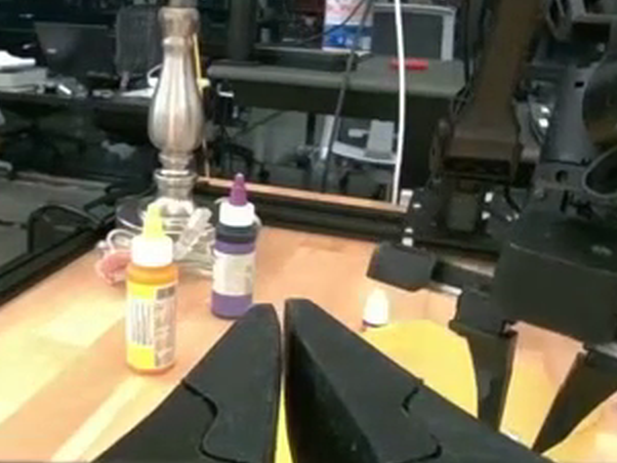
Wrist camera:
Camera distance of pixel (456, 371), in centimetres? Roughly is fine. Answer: 37
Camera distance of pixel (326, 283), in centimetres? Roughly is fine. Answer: 66
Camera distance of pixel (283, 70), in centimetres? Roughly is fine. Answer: 116
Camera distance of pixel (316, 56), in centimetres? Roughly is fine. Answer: 120
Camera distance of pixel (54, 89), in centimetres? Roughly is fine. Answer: 183
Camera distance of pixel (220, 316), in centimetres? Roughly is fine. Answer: 56
